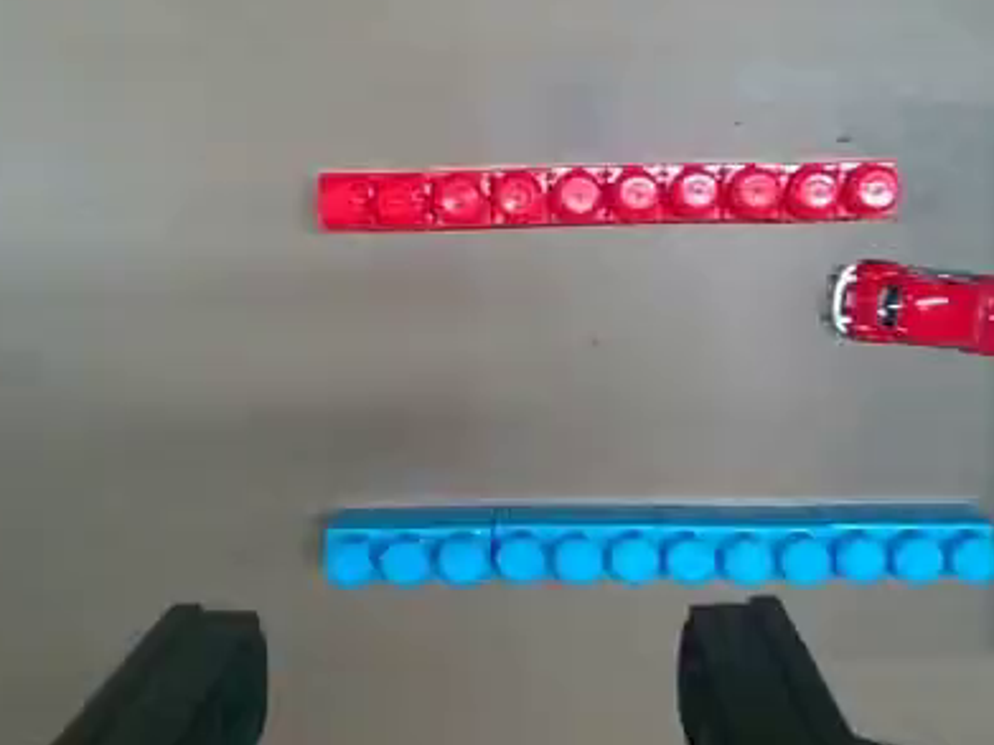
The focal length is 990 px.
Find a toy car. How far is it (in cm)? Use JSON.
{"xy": [934, 308], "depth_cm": 54.5}
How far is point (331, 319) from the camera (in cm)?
57.5
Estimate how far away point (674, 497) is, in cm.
58.7
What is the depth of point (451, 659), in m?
0.601
